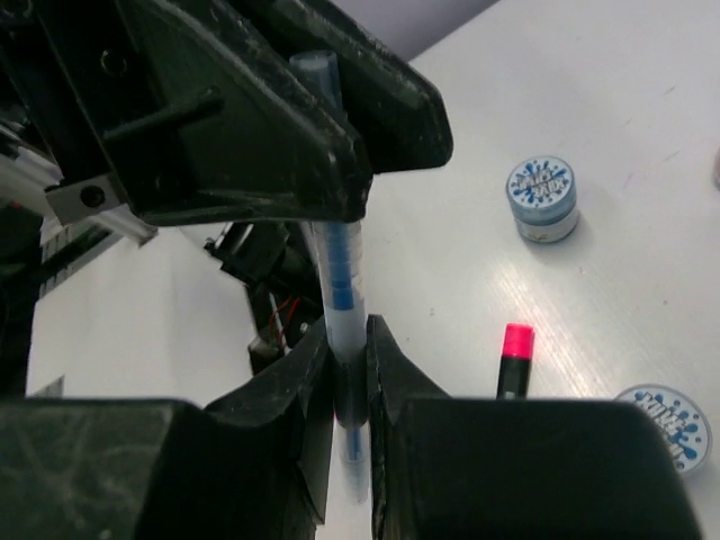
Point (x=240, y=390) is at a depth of 82mm.
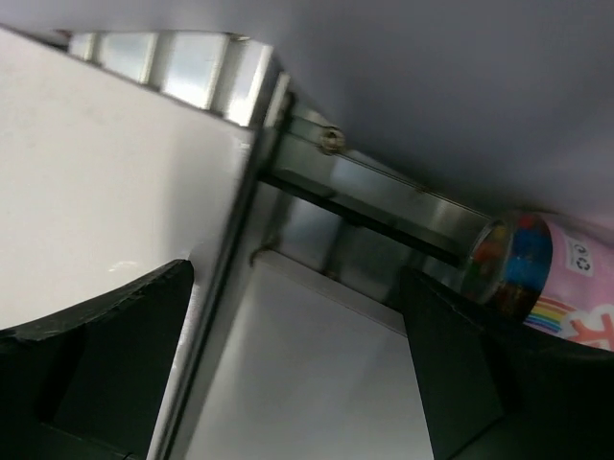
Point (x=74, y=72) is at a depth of 150mm.
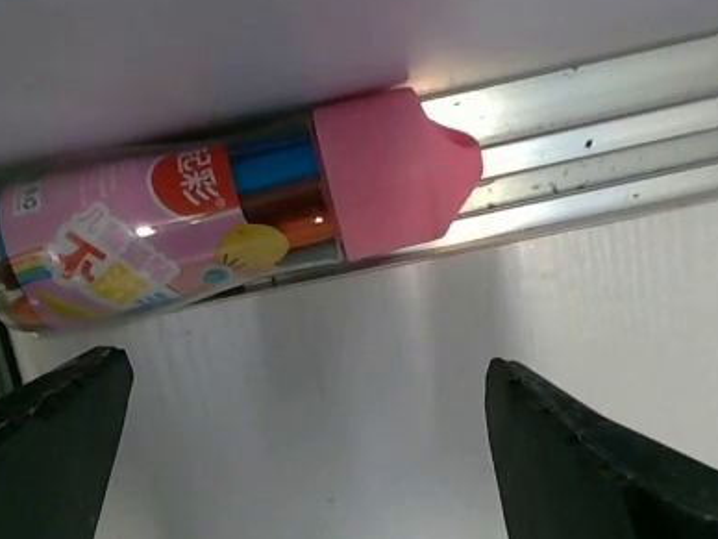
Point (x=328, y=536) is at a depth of 216mm.
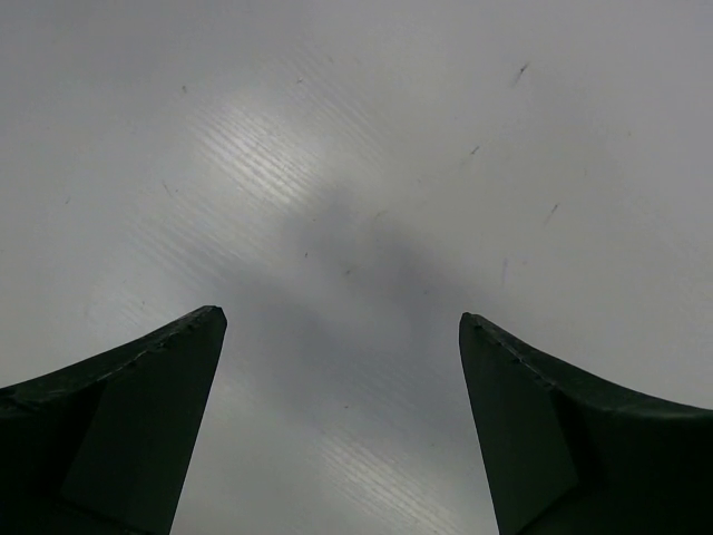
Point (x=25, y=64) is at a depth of 236mm.
